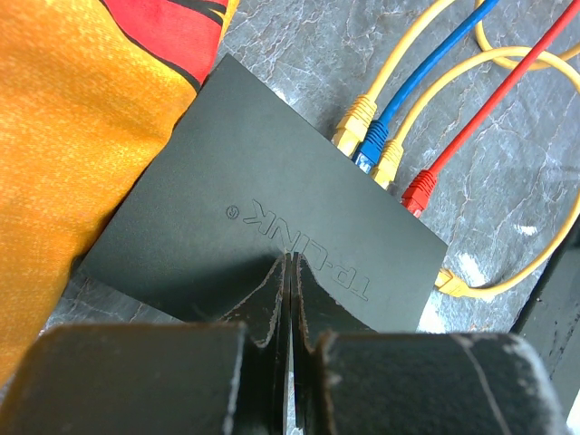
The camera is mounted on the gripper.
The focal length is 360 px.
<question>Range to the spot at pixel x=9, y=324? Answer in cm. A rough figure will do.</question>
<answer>Roughly 10cm from the viewpoint.</answer>
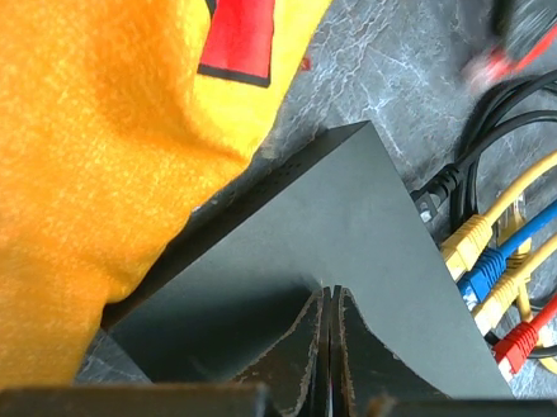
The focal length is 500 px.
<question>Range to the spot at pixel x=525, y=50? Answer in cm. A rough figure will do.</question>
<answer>Roughly 20cm from the viewpoint.</answer>
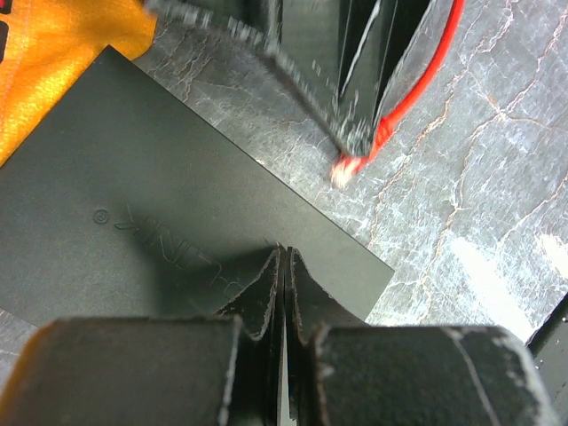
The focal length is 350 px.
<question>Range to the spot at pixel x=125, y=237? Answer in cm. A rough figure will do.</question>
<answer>Roughly 14cm from the viewpoint.</answer>
